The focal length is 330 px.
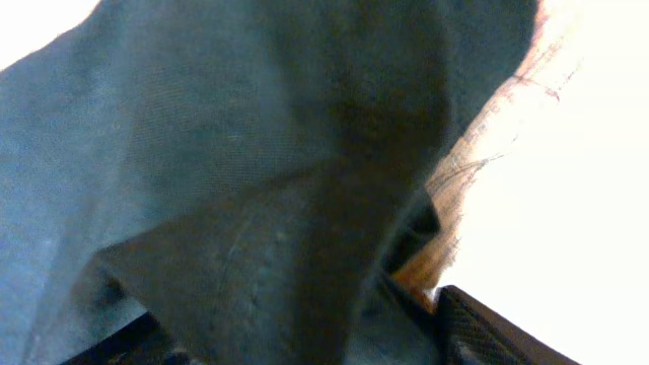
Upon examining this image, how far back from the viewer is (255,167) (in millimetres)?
94

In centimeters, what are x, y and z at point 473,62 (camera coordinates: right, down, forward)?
(3.7, -2.9, 8.0)

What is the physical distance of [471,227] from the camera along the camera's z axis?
0.317ft

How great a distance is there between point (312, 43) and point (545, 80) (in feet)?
0.193

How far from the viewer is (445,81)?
3.17 inches

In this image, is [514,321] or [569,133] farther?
[514,321]

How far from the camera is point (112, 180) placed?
104mm

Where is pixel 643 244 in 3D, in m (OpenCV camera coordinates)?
(0.089, 0.018, 0.090)

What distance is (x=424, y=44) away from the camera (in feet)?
0.256

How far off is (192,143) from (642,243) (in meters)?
0.129

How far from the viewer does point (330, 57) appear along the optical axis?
85 mm

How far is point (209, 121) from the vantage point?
0.304 feet

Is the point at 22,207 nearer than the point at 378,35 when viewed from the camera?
No

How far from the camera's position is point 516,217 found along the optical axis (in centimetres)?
9.3

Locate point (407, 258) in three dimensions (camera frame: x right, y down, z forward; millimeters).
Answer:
(26, 23, 101)

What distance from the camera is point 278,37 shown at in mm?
85

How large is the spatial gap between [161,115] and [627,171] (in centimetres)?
12.6

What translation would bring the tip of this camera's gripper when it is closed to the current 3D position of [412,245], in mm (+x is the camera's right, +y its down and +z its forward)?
(27, -15, 4)

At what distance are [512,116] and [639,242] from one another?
0.052 metres

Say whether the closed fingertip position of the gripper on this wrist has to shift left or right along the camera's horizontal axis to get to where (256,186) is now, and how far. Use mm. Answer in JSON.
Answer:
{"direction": "left", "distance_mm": 19}

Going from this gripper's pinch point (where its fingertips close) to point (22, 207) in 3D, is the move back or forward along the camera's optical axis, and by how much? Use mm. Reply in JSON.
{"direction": "forward", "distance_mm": 20}

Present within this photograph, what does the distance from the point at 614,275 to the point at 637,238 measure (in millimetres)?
12

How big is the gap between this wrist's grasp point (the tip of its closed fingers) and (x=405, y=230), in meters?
0.032

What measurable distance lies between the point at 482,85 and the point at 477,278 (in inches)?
2.29
